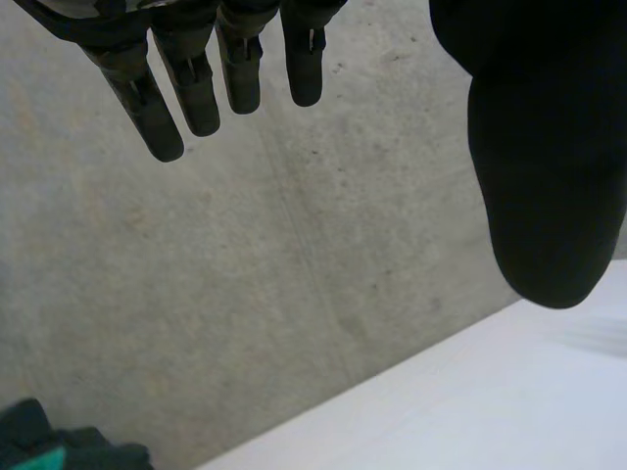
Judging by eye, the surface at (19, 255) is 56.0 cm from the camera.
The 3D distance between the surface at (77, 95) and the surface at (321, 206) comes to 43.2 cm.
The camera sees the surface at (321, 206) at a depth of 70.5 cm.
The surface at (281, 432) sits 62.4 cm from the camera.
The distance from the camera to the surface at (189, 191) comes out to 63.7 cm.
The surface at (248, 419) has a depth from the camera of 63.7 cm.
